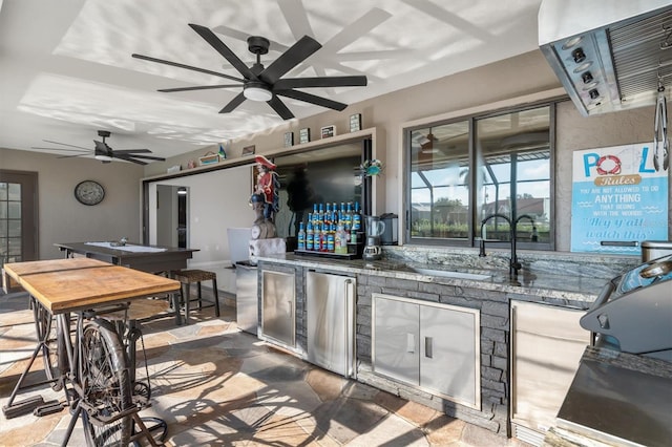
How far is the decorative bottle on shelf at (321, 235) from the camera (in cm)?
336.5
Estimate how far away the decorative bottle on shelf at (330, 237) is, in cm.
326.6
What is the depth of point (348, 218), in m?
3.21
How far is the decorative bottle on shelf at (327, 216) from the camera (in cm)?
337.6
